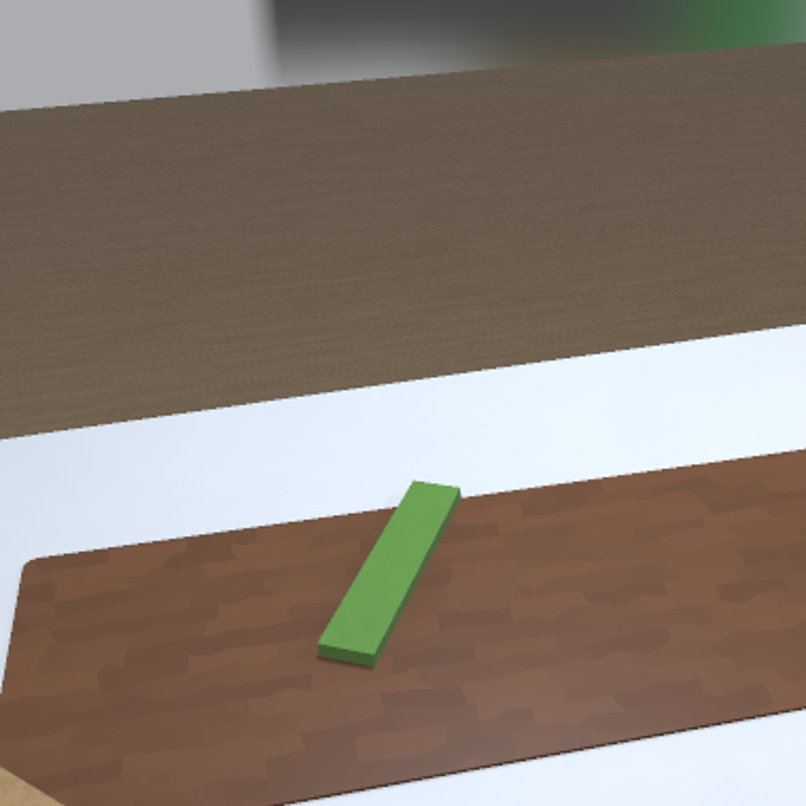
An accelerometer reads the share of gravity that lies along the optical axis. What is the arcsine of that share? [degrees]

30

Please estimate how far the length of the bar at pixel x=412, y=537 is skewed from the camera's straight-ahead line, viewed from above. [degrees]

20

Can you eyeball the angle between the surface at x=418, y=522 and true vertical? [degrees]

90

